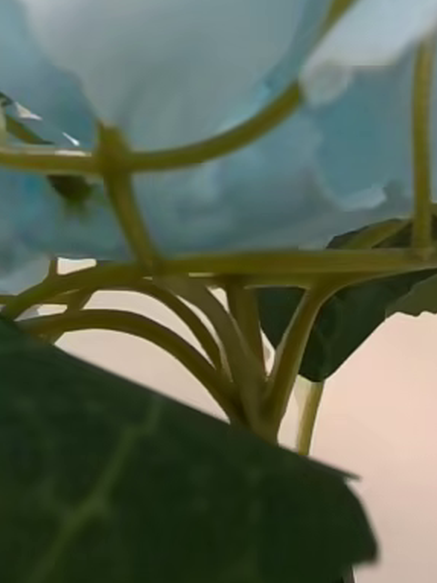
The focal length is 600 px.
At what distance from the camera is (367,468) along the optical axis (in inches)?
14.37

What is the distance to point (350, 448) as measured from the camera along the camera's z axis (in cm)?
37.7

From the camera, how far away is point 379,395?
0.384m

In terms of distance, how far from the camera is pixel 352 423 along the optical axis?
1.260 feet

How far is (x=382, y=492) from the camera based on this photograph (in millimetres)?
353

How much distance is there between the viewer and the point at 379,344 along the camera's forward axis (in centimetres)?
40.3
